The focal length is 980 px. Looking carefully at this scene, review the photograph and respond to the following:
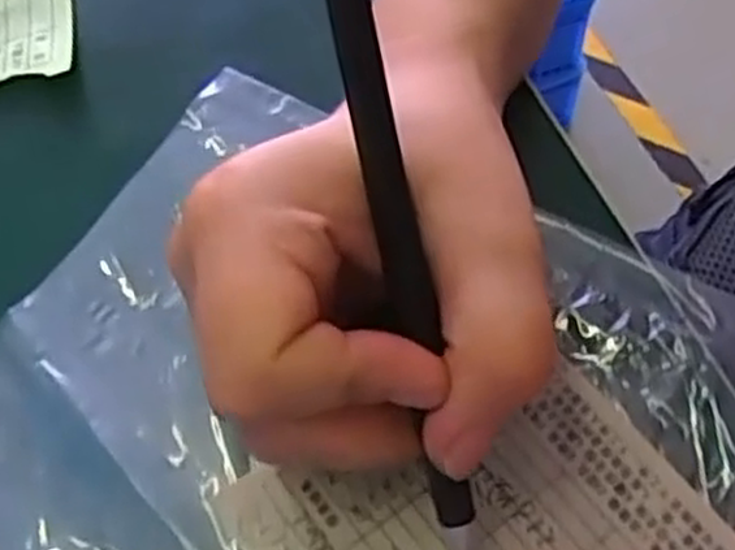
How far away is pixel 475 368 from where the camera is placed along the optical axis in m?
0.189

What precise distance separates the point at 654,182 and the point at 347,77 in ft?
3.452

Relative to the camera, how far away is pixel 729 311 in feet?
0.814

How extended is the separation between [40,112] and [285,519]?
5.74 inches

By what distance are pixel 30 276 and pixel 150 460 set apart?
0.072 meters

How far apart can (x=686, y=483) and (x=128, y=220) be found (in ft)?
0.528

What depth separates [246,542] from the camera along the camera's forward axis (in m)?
0.226

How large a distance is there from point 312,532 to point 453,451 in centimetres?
5.1

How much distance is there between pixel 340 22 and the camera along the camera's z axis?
19.1 centimetres

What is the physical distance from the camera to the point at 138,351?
0.831 ft

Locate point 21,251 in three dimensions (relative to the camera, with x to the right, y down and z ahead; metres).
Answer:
(-0.097, -0.007, 0.278)

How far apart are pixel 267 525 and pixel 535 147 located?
12.9cm

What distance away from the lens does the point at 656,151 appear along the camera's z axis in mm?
1135

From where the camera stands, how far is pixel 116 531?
0.229m

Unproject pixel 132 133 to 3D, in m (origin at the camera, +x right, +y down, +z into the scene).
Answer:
(-0.070, -0.042, 0.294)

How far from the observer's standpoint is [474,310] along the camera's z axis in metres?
0.191

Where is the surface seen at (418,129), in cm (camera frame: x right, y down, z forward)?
(1.1, -3.1, 21.0)

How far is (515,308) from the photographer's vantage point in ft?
0.627
